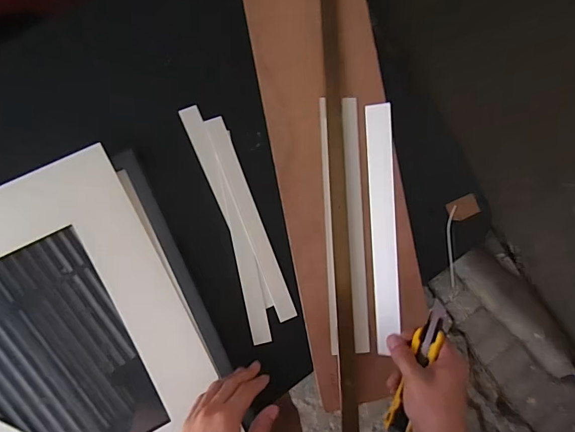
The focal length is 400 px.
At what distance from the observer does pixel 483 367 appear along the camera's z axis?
140.6 cm

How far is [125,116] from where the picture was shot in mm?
568

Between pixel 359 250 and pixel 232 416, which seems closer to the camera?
pixel 232 416

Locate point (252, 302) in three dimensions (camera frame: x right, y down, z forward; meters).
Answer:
(-0.049, 0.119, 0.547)

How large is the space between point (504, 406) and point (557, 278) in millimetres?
555

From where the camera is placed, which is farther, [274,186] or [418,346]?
[274,186]

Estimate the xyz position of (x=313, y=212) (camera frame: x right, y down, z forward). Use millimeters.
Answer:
(36, -5, 562)

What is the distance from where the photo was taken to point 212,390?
0.452 m

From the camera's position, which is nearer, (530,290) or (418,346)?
(418,346)

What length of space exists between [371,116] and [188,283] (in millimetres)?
310

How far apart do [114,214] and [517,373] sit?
1.458 meters

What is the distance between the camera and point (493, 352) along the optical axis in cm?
140.5

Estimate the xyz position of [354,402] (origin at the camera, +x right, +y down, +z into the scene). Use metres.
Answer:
(0.093, 0.259, 0.552)

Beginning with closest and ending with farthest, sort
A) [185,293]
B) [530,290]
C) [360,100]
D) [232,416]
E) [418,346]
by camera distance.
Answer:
[232,416] → [418,346] → [185,293] → [360,100] → [530,290]

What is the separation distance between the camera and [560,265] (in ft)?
5.183

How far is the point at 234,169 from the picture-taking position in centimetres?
55.5

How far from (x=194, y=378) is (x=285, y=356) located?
14.1 centimetres

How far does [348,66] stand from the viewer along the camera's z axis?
58.2 centimetres

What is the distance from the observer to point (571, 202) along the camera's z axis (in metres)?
1.464

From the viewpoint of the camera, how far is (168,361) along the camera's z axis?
568 millimetres

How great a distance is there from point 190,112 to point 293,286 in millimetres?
282

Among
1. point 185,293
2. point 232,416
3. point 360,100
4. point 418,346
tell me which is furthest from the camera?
point 360,100

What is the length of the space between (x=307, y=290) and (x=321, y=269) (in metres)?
0.036
